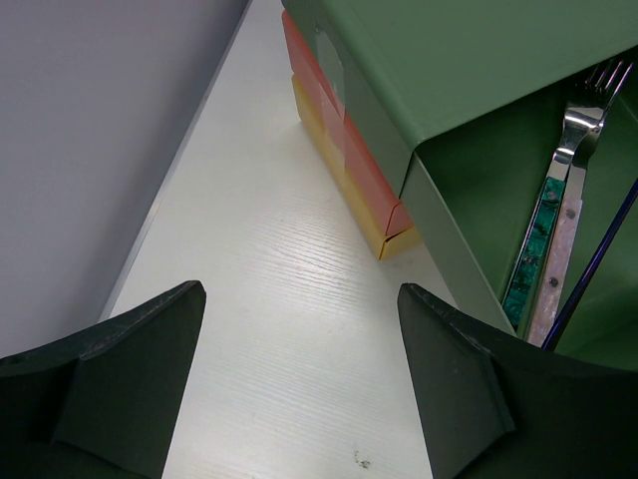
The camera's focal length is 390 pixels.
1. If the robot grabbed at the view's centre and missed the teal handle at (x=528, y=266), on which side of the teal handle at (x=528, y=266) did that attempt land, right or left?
left
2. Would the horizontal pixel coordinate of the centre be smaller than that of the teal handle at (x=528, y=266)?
yes
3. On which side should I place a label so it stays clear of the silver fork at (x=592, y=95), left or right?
left
